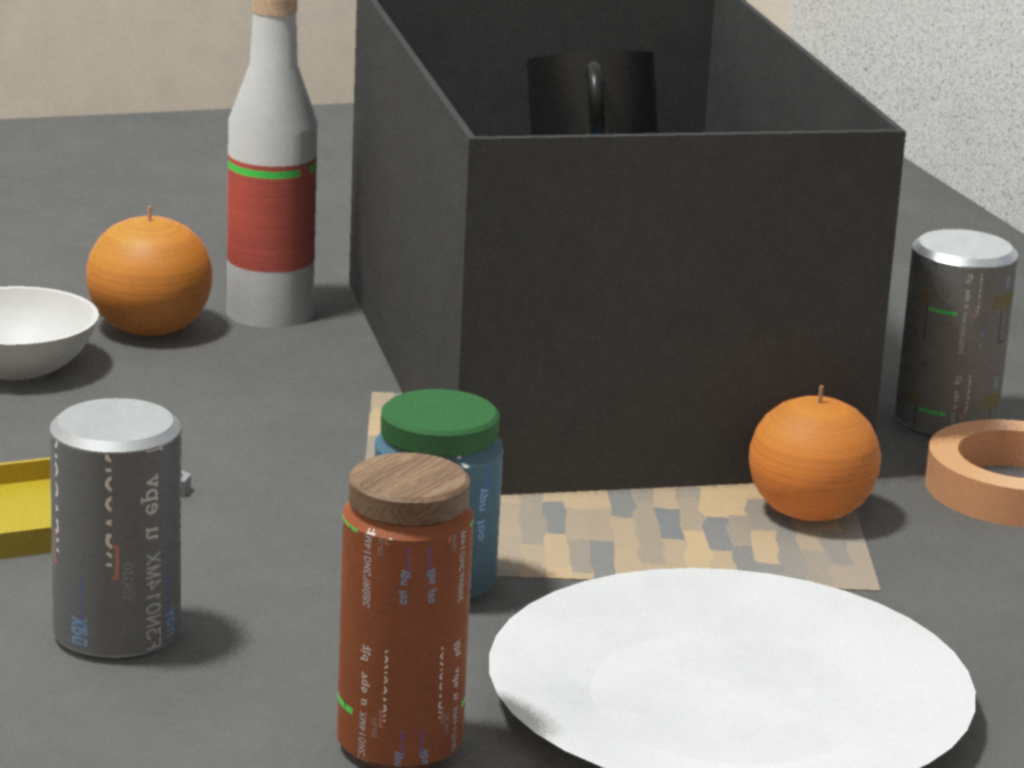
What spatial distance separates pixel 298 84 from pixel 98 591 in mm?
541

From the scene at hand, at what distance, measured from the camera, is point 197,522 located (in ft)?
5.15

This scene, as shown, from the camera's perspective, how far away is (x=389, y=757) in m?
1.31

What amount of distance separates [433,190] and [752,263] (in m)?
0.20

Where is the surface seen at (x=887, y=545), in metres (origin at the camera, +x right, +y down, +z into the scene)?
(0.217, 0.093, 1.585)

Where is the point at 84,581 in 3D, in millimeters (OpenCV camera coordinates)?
(-217, 100, 1388)

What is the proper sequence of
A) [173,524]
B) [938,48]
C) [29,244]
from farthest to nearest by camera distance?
[938,48] → [29,244] → [173,524]

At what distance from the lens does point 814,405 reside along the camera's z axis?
159.0 cm

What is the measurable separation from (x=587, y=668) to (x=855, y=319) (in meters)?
0.33

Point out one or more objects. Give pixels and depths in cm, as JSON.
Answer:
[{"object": "can", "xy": [116, 528], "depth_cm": 137.5}, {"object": "bottle", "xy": [272, 179], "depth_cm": 183.3}]

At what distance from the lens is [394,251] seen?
5.835 ft

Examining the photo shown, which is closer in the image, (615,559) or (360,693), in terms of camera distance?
(360,693)

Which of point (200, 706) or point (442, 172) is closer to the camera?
point (200, 706)

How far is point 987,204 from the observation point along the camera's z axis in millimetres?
2199

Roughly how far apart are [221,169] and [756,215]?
0.72 m

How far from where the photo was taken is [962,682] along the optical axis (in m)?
1.39

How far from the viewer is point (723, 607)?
1475 millimetres

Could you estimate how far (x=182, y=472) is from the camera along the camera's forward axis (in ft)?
5.28
